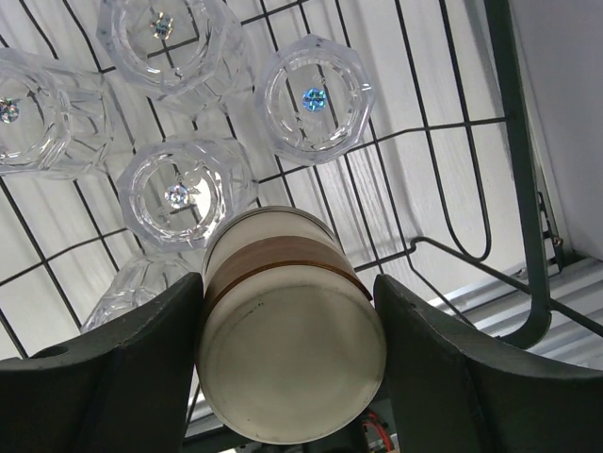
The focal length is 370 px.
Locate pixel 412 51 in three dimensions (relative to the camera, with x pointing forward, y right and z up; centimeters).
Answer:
(29.8, 9.0, 14.5)

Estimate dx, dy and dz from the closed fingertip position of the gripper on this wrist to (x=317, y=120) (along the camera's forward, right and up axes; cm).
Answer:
(5.6, 1.2, 8.1)

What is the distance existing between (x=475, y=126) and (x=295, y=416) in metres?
0.288

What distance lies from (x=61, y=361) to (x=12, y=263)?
336 mm

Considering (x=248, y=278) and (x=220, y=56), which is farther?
(x=220, y=56)

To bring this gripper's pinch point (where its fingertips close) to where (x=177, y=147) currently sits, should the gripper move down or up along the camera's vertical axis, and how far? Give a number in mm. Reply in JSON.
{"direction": "up", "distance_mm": 66}

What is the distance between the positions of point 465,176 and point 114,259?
1.054 feet

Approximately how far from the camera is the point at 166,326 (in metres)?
0.099

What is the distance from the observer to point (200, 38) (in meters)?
0.194

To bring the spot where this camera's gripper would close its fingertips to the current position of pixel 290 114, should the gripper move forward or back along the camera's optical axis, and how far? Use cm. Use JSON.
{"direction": "forward", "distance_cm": 5.6}

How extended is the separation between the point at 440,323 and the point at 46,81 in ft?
0.719

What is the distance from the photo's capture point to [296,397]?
0.401 feet

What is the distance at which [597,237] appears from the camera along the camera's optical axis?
1.098 ft

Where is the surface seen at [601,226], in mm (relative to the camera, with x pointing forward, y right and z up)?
(325, 267, 2)

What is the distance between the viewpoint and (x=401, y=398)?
0.103 metres

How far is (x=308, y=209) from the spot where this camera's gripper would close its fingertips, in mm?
180

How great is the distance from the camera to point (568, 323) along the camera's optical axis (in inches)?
14.38

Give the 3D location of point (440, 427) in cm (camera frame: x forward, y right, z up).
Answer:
(7.3, 2.8, -4.0)

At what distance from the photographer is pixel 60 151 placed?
0.206 m

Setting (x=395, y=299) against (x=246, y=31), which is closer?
(x=395, y=299)

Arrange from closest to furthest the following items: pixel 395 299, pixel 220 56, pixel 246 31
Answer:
pixel 395 299 → pixel 220 56 → pixel 246 31

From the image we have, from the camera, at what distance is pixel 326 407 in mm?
125

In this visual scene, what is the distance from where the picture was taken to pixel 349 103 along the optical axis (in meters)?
0.202

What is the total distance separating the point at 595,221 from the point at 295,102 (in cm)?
30.3

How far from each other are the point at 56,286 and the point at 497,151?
412 millimetres

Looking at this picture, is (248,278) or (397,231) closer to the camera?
(248,278)

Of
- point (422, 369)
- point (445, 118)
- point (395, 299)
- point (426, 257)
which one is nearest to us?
point (422, 369)
